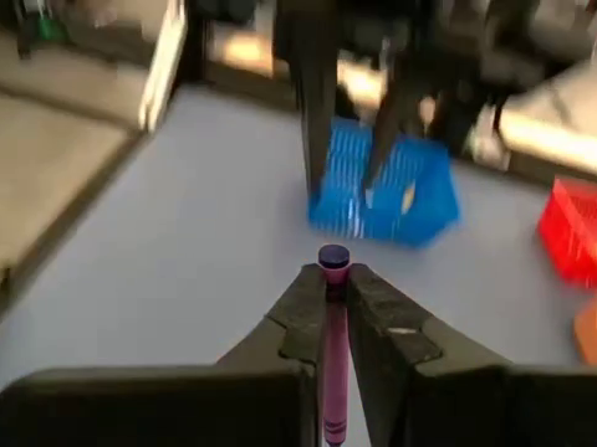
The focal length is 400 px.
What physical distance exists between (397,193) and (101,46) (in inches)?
16.96

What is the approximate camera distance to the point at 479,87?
0.22 metres

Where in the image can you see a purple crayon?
[332, 335]

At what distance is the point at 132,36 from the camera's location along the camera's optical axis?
56.1cm

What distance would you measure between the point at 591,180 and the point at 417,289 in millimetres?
397

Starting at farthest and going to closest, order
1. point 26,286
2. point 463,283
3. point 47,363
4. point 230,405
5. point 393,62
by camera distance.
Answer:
point 463,283 > point 26,286 > point 47,363 > point 393,62 > point 230,405

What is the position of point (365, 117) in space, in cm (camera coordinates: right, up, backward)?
(9.0, 14.4, -54.7)

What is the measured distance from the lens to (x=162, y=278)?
0.33 metres

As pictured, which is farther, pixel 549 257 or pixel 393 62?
pixel 549 257

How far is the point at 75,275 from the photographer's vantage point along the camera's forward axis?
1.047 ft

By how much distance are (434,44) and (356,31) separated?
0.04 meters

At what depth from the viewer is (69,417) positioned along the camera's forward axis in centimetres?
3.5

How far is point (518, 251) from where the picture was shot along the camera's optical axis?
0.46 meters

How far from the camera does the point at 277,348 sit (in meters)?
0.06

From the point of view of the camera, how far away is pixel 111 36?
54.9cm

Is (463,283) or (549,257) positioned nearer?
(463,283)

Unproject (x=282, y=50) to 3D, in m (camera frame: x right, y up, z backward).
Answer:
(-0.007, 0.080, -0.187)

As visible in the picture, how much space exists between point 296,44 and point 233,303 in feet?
0.72
